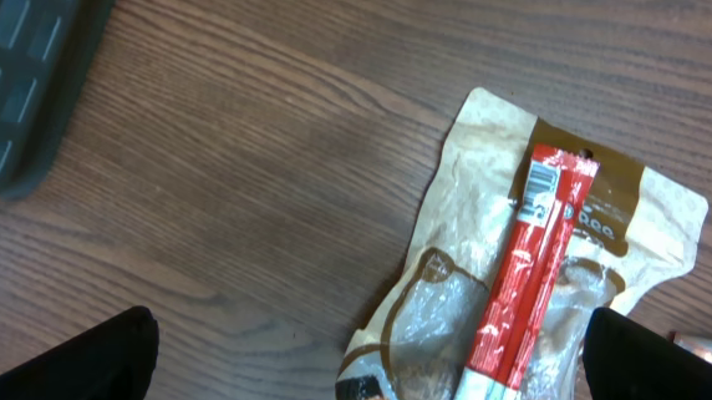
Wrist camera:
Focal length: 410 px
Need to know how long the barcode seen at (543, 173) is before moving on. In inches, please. The estimated length of the barcode seen at (543, 173) is 1.2 inches.
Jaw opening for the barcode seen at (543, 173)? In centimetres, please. A gripper closing on the barcode seen at (543, 173) needs an opening of about 1.5 centimetres.
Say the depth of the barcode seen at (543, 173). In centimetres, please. The barcode seen at (543, 173) lies at roughly 21.3 centimetres from the camera.
